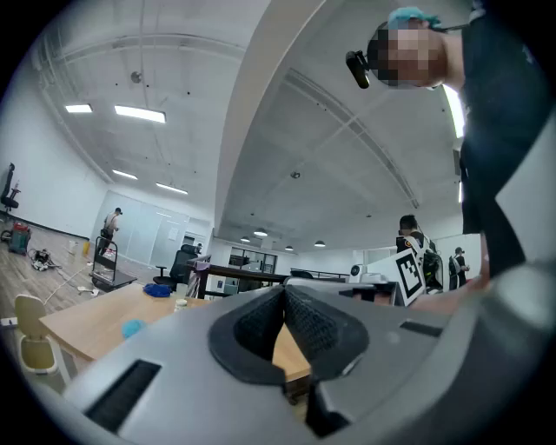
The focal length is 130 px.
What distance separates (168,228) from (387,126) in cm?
705.8

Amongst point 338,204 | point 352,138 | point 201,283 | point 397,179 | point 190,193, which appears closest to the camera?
point 201,283

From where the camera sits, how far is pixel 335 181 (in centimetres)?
331.0

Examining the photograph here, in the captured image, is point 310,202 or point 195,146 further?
point 310,202

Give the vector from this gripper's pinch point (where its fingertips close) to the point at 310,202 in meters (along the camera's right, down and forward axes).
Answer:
(1.049, -0.661, 4.282)

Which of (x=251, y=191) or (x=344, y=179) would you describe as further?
(x=251, y=191)

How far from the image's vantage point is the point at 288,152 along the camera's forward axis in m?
2.773

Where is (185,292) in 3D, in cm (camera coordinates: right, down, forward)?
(-66.1, 50.5, 73.6)

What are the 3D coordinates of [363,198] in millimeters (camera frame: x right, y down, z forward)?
(2616, -689, 3660)

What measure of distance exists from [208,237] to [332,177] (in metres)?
5.027

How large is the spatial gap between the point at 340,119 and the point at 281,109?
102.5cm

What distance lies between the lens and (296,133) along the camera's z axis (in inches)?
90.94

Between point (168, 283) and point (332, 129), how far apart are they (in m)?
3.976

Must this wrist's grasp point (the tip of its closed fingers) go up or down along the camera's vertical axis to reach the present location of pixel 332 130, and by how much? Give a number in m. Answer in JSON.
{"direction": "up", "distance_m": 1.760}

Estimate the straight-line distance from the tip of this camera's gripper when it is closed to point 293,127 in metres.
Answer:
2.802

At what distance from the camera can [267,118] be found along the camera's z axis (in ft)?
6.860

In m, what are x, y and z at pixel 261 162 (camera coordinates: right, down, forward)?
(-0.447, -1.480, 3.128)

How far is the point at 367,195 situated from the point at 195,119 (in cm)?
496.9

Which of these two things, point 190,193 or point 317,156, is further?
point 190,193

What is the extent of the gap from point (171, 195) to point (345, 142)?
6.368 m

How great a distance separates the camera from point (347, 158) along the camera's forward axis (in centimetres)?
257.7

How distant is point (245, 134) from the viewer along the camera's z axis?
108.6cm

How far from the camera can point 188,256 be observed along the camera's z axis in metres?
2.222

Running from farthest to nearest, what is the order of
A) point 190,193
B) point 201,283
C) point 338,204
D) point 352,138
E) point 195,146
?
point 190,193 > point 338,204 > point 195,146 > point 352,138 > point 201,283

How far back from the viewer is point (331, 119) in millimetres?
1899

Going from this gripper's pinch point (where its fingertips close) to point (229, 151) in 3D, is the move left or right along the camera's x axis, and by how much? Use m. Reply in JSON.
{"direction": "left", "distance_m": 0.562}

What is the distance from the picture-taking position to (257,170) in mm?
3429
